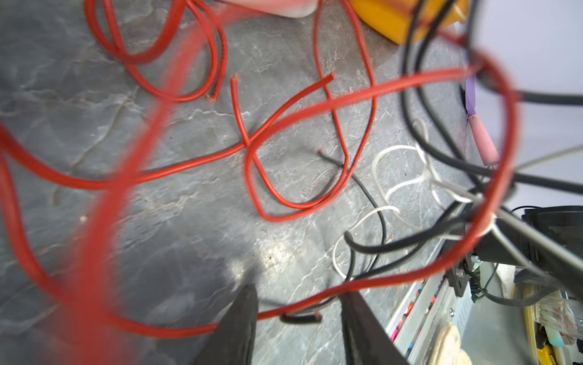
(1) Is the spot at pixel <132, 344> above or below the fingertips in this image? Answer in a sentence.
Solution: The spot at pixel <132, 344> appears below the fingertips in the image.
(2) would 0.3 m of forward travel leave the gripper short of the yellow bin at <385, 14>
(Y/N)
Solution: N
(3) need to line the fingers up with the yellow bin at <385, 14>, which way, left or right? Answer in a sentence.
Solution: In the photo, the yellow bin at <385, 14> is found to the right of the gripper.
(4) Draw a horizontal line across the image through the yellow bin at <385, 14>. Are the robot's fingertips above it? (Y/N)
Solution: N.
